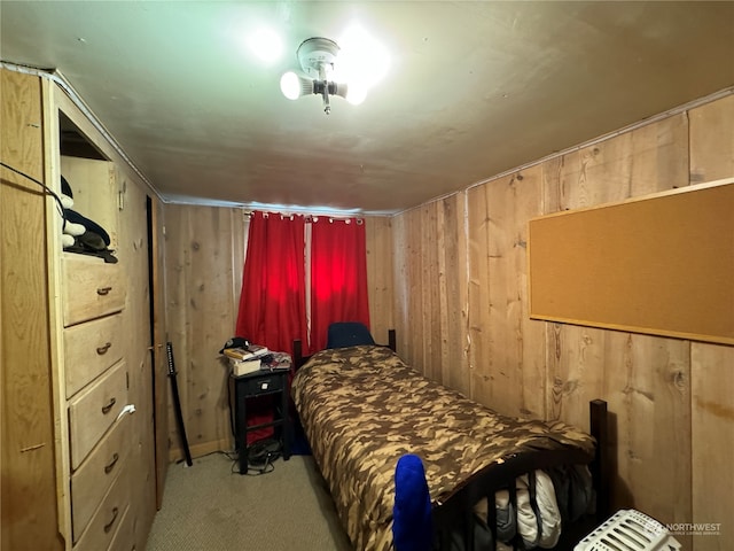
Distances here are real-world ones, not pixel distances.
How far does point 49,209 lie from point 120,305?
2.26ft

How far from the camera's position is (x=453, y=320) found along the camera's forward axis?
2686 mm

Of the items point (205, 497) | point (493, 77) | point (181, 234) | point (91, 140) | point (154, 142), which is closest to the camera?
point (493, 77)

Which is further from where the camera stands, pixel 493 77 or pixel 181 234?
pixel 181 234

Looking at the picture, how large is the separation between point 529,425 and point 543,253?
39.7 inches

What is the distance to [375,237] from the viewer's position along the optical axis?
3576 mm

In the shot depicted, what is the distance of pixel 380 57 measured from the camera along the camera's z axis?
944 mm

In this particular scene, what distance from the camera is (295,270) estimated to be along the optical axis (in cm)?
314

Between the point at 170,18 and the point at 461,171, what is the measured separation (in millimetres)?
1763

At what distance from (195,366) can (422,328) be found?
7.31 ft

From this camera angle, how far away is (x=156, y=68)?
97 centimetres

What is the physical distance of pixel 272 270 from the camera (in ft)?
10.0

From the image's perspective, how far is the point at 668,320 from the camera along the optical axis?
1.34m

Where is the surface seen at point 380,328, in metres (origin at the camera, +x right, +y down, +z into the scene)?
(0.16, 0.64, 3.59)

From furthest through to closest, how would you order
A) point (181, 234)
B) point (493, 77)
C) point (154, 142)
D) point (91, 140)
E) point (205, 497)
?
1. point (181, 234)
2. point (205, 497)
3. point (154, 142)
4. point (91, 140)
5. point (493, 77)

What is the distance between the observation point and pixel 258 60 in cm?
93

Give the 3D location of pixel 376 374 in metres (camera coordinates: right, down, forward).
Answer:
(0.09, 0.92, 2.80)

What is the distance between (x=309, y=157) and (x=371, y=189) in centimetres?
83

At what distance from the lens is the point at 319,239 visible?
327cm

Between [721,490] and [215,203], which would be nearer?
[721,490]

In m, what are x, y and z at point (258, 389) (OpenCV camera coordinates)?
(-0.94, 0.99, 2.61)

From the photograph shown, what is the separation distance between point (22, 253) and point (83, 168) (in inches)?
27.7

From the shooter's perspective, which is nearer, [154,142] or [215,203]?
[154,142]
